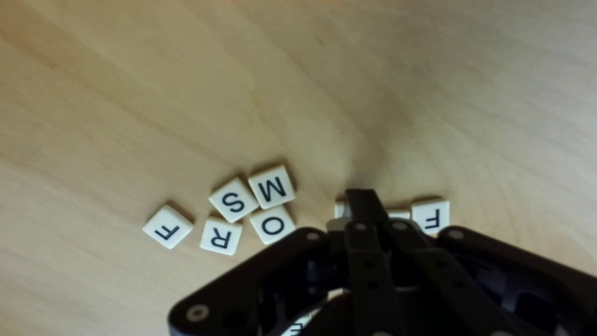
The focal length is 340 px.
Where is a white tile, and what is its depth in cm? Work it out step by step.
Pixel: (169, 227)
Endpoints: (153, 216), (182, 238)
Apparent span = √((182 - 153)² + (238 - 216)²) = 36 px
Real span ≈ 1.8 cm
Distance from the camera = focal length · real span / apparent span = 340 · 1.8 / 36 = 17.0 cm
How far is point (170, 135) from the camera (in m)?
0.157
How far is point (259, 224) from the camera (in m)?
0.172
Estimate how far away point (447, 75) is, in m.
0.150
